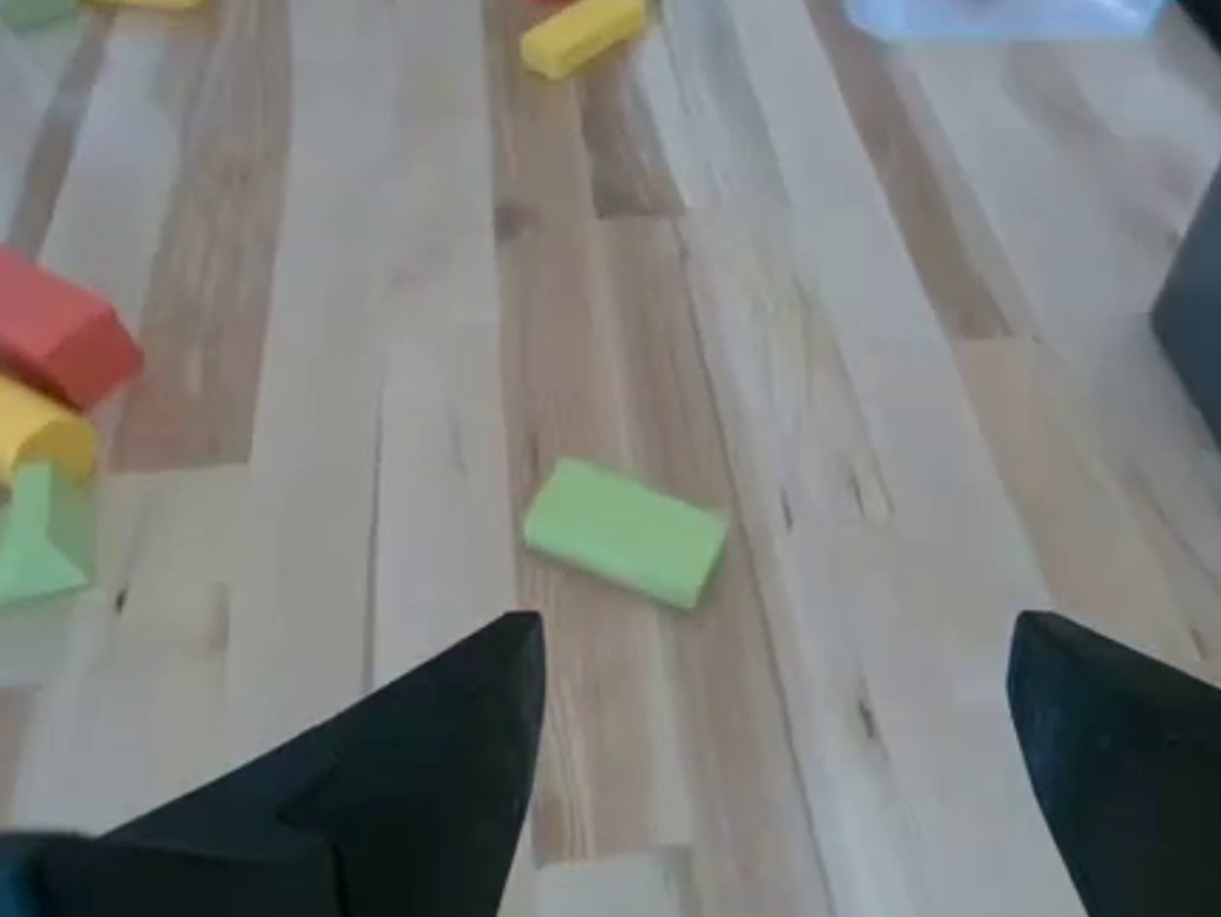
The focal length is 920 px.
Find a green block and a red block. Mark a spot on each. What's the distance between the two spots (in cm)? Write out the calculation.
Green block: at (606, 523), depth ≈ 29.5 cm
Red block: at (38, 325), depth ≈ 30.4 cm
Offset in the image plane ≈ 20.3 cm
Depth offset = 30.4 − 29.5 = 0.9 cm
Total distance = √(offset in the image plane² + depth offset²) = √(20.3² + 0.9²) = 20.3 cm
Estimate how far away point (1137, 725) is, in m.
0.080
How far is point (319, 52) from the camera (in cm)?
45.2
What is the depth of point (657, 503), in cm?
30.0
